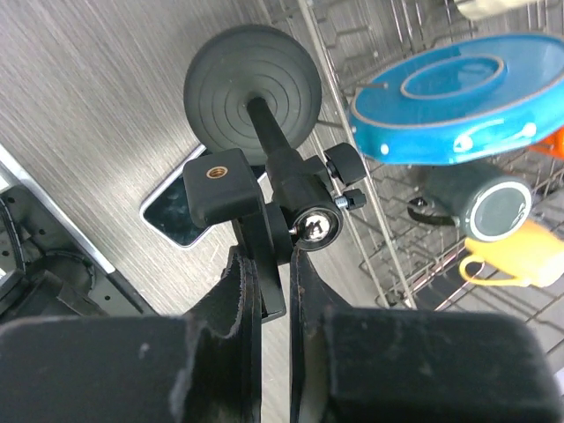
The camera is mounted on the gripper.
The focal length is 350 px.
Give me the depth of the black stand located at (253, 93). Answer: 28.1 cm
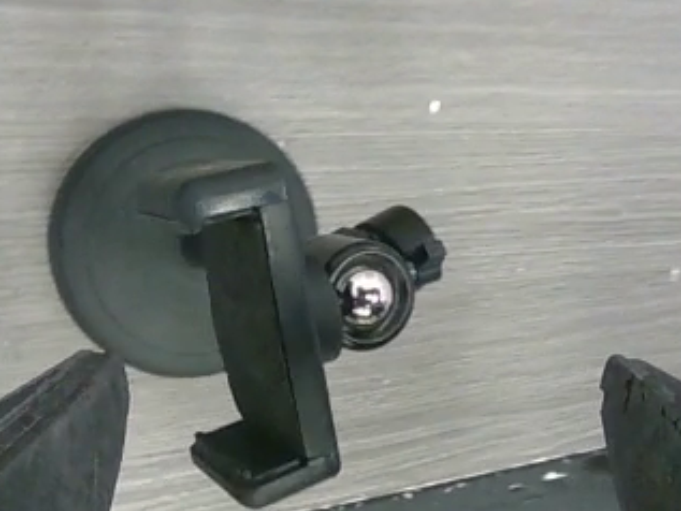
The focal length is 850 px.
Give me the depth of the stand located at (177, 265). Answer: 34.4 cm
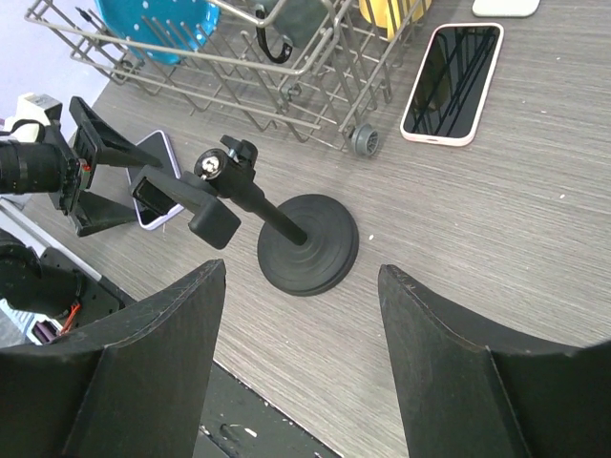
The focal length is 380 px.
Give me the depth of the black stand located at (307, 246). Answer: 38.1 cm
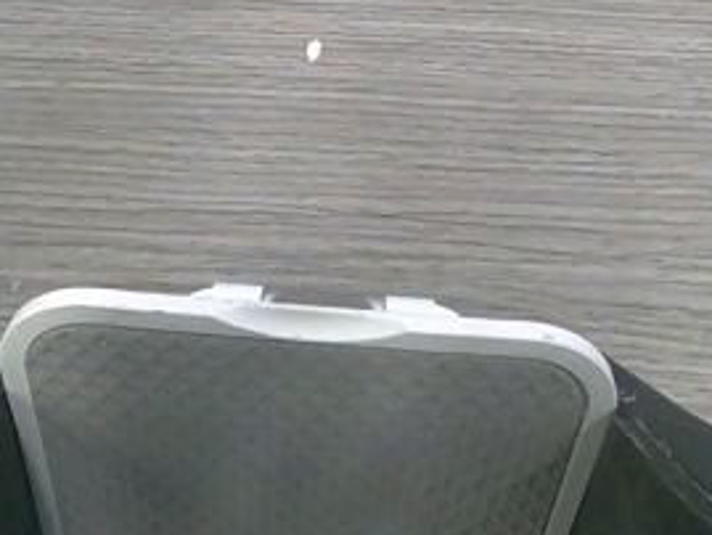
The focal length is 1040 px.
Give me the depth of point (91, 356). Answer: 11.4 cm
